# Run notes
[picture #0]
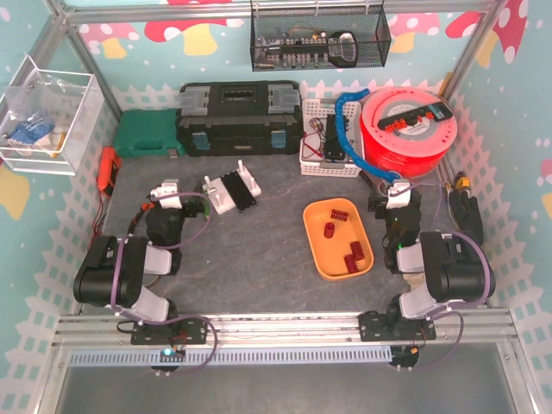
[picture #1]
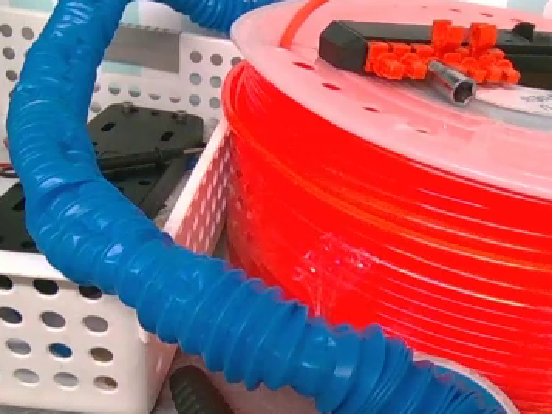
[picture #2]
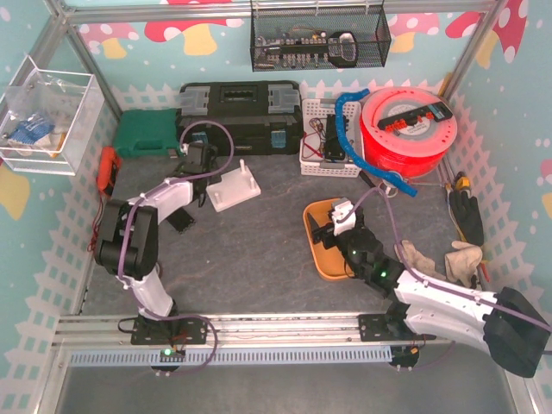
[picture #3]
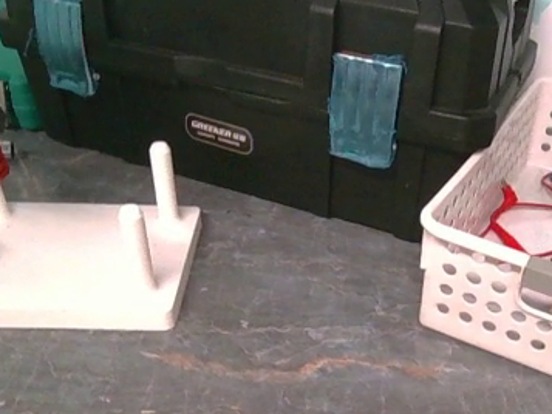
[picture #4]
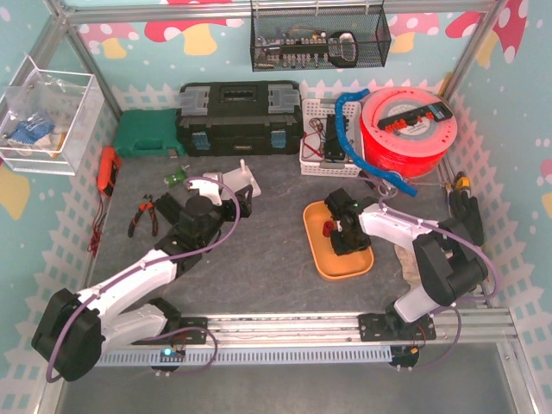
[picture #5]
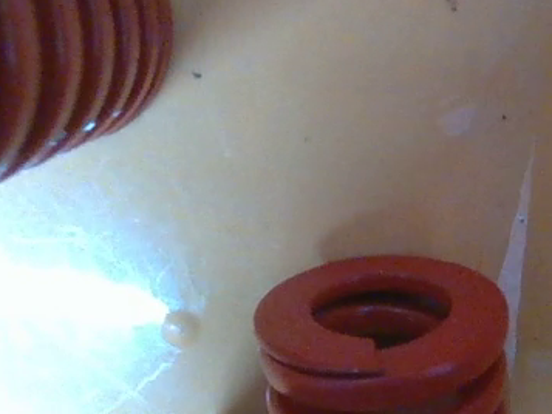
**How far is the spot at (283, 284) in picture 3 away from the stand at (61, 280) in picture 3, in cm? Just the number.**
13.8

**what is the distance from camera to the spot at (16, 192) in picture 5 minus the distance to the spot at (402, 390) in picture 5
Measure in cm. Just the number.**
2.3

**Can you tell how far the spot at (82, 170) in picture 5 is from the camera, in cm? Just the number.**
8.4

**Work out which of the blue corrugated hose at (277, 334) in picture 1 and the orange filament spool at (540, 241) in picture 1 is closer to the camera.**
blue corrugated hose

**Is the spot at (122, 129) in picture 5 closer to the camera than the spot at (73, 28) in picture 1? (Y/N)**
Y

